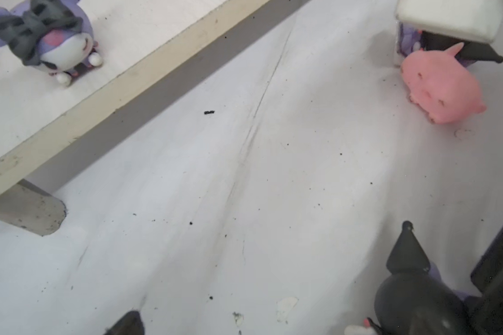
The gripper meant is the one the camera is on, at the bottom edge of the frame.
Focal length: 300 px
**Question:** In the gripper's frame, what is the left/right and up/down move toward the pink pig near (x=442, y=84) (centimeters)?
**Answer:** 9.3 cm to the right; 4.6 cm up.

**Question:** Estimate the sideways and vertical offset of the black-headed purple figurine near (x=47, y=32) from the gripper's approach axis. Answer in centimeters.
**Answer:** 10.2 cm to the left; 7.3 cm up.

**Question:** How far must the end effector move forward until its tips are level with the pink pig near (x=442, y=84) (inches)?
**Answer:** 4.1 in.

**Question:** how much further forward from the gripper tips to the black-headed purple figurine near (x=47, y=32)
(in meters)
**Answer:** 0.085 m.

